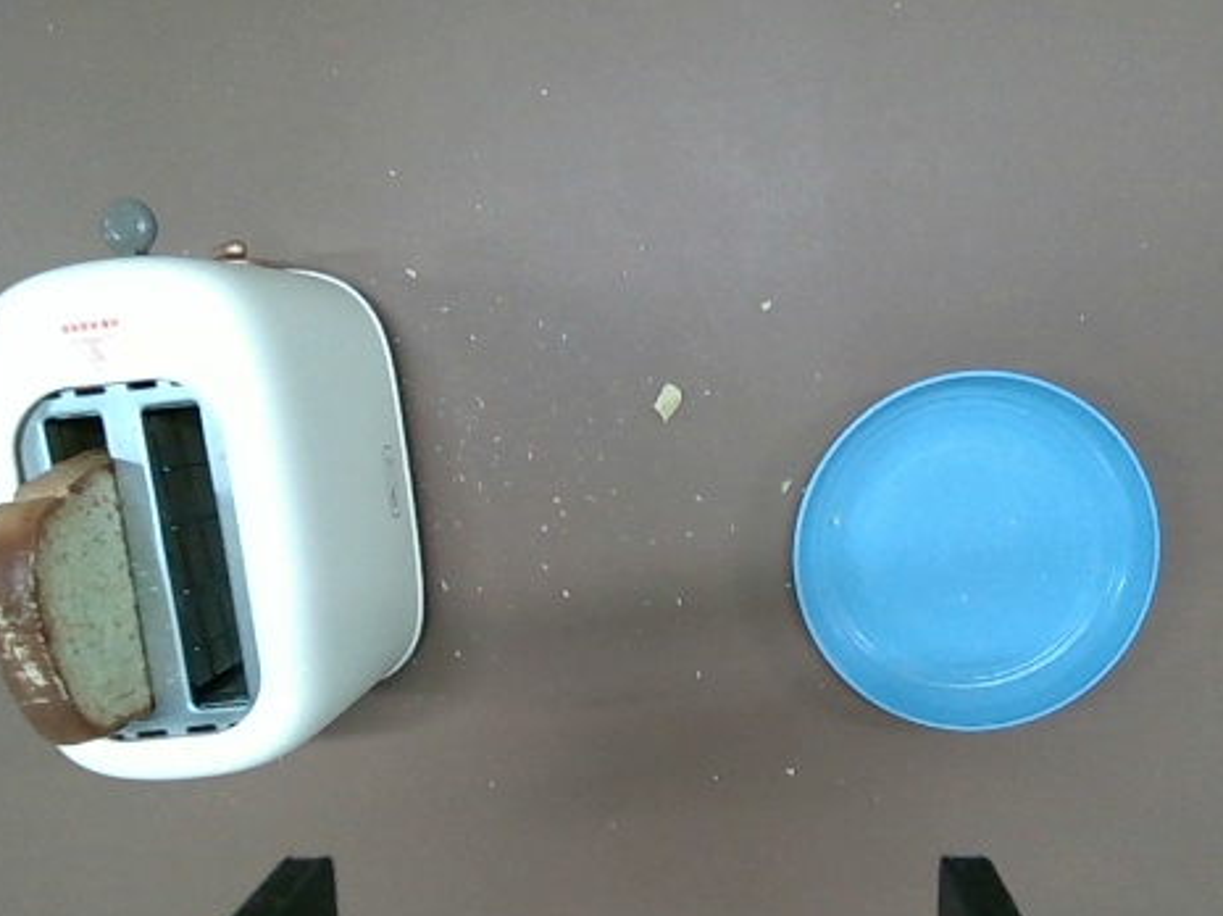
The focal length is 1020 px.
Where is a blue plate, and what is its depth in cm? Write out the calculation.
Pixel: (974, 559)
Edges: (795, 550), (1158, 550)
Size in the image = 1158 − 795 = 363 px
True size ≈ 19.7 cm
Depth = focal length × true size / size in the image = 1020 × 19.7 / 363 = 55.4 cm
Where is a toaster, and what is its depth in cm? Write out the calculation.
Pixel: (232, 377)
Edges: (158, 255), (251, 765)
Size in the image = √((251 − 158)² + (765 − 255)²) = 518 px
True size ≈ 21.5 cm
Depth = focal length × true size / size in the image = 1020 × 21.5 / 518 = 42.3 cm
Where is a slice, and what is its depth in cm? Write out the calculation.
Pixel: (61, 619)
Edges: (39, 478), (83, 740)
Size in the image = √((83 − 39)² + (740 − 478)²) = 266 px
True size ≈ 10.2 cm
Depth = focal length × true size / size in the image = 1020 × 10.2 / 266 = 39.1 cm
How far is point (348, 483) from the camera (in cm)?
47.9
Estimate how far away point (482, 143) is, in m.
0.55
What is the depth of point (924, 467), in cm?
56.2
